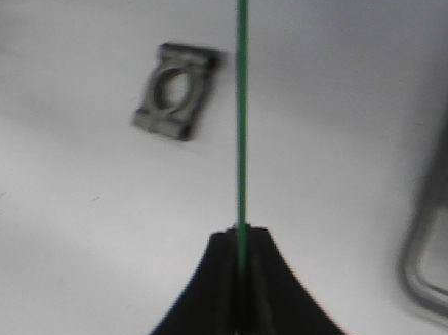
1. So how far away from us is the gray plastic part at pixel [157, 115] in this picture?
about 28.1 cm
